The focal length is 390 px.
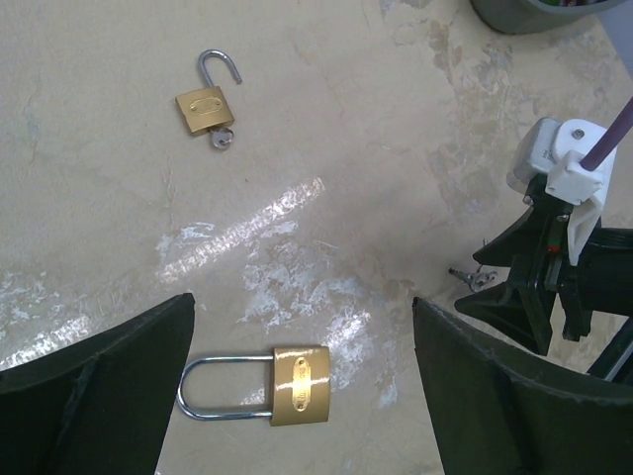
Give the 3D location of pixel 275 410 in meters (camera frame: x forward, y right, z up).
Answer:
(0.282, -0.035, -0.124)

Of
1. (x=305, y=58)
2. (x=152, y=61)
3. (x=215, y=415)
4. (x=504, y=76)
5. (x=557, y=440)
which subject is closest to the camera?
(x=557, y=440)

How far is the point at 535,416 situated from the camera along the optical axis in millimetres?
64

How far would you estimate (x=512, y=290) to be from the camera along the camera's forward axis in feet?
0.815

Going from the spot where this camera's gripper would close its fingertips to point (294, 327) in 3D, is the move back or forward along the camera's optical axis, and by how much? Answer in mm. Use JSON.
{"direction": "forward", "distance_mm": 164}

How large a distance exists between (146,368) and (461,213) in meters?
0.349

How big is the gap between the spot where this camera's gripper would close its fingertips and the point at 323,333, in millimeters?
180

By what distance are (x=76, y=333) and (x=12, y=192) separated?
105 millimetres

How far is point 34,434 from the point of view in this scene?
0.213 ft

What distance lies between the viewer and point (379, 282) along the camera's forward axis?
1.136ft

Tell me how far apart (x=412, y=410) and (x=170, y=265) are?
0.783ft

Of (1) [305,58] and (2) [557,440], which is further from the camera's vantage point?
(1) [305,58]

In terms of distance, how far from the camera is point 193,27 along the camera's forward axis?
32.2 centimetres

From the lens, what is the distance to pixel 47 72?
10.94 inches

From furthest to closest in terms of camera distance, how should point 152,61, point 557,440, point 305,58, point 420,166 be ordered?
point 420,166, point 305,58, point 152,61, point 557,440

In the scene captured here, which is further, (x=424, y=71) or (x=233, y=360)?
(x=424, y=71)

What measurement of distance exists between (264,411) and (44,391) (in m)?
0.245

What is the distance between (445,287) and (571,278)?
146mm

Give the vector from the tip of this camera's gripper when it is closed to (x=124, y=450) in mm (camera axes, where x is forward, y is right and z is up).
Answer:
(-53, -41, -28)

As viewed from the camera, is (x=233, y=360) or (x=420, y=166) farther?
(x=420, y=166)

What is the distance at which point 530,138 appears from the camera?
21.8 centimetres

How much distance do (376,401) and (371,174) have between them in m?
0.201

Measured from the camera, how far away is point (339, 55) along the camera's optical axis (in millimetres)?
370

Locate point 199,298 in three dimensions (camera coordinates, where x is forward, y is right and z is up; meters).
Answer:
(0.290, -0.093, -0.044)

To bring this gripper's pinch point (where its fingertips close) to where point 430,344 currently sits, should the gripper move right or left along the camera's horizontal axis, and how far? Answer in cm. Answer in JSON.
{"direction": "right", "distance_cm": 4.3}

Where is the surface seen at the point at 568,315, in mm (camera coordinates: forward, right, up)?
(257, 165, -50)

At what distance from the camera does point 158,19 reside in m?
0.313
